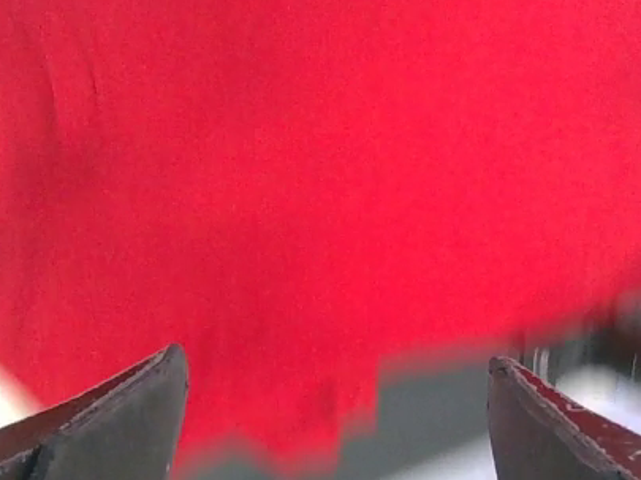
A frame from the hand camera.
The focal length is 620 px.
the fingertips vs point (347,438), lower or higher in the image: Higher.
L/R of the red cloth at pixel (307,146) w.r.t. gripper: Left.
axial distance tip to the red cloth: 0.22 meters.
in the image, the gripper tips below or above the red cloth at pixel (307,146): Below.
